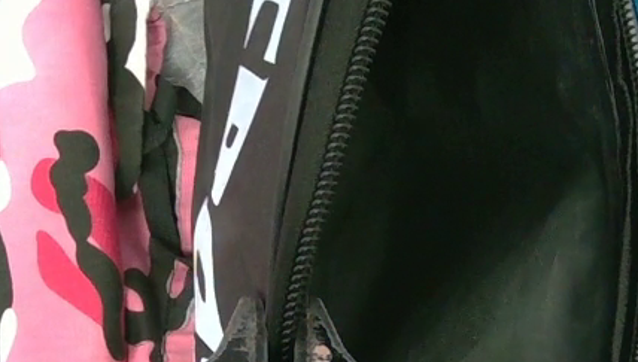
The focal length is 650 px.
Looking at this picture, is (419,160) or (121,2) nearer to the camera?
(419,160)

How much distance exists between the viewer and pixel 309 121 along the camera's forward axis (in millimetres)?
108

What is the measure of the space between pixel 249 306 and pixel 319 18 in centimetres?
5.7

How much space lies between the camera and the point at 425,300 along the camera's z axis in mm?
201

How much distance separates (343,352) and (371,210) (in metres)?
0.100

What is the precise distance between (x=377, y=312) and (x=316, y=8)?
0.122 m

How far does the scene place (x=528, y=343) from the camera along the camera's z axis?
0.186 metres

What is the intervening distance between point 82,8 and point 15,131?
0.069 metres

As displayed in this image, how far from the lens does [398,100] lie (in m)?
0.194

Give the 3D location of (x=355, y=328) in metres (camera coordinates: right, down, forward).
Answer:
(0.011, 0.047, 0.204)

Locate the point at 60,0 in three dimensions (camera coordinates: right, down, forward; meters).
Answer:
(-0.125, -0.087, 0.313)

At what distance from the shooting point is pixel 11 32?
12.21 inches

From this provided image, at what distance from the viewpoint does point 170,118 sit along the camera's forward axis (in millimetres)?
321

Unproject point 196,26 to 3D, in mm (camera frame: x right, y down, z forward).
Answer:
(-67, -84, 356)

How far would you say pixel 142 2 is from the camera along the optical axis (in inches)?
12.99

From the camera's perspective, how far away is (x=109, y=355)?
0.296 m

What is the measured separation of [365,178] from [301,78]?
0.312 ft

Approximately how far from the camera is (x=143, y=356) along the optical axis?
306 mm

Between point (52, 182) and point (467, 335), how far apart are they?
205 millimetres

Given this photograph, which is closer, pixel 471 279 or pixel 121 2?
pixel 471 279
